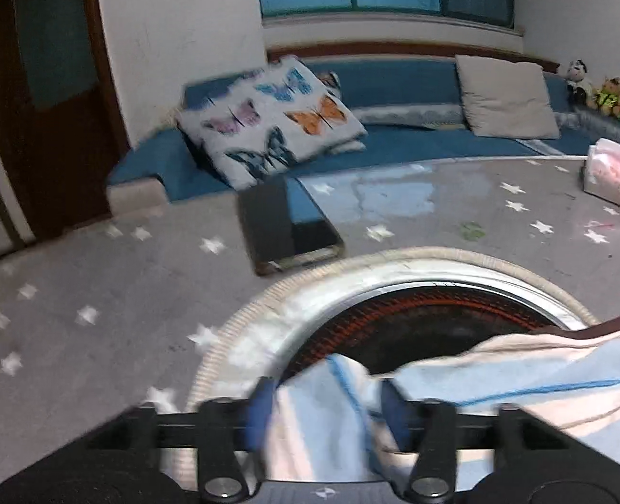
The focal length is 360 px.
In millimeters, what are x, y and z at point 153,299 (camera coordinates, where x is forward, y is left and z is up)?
(283, 135, -38)

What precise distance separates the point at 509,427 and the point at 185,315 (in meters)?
0.242

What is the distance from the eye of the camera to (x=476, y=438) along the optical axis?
0.081 metres

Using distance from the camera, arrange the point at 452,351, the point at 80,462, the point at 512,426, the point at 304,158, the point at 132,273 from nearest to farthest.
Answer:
the point at 80,462 < the point at 512,426 < the point at 452,351 < the point at 132,273 < the point at 304,158

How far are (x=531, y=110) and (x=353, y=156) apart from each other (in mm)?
1149

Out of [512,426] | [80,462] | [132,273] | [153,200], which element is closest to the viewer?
[80,462]

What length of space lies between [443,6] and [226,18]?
1.716 metres

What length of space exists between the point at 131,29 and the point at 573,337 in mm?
1987

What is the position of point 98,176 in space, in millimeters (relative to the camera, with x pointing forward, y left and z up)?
(1830, 1267, 488)

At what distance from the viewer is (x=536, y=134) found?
1591 mm

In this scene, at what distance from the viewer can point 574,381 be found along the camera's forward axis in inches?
6.33

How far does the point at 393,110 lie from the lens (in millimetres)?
1667

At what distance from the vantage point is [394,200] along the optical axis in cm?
37.6

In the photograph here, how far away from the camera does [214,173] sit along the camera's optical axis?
135.8 centimetres

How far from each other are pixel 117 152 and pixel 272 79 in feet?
3.328

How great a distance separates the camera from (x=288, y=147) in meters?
1.298

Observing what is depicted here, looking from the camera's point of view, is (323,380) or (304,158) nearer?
(323,380)

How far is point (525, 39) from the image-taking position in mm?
2134

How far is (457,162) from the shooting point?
0.459m

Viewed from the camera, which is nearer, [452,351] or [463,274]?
[452,351]

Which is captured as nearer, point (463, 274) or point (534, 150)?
point (463, 274)

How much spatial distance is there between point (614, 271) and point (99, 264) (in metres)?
0.536

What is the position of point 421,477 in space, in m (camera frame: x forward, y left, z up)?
(0.056, -0.021, -0.043)
